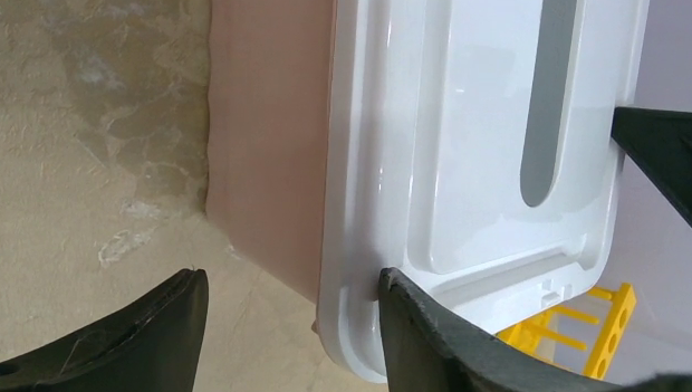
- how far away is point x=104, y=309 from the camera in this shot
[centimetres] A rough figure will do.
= 25
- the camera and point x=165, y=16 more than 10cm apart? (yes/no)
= yes
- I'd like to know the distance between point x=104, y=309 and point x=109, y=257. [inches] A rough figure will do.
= 1
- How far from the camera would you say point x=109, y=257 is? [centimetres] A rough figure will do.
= 24
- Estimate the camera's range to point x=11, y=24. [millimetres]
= 197
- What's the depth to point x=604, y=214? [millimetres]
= 274
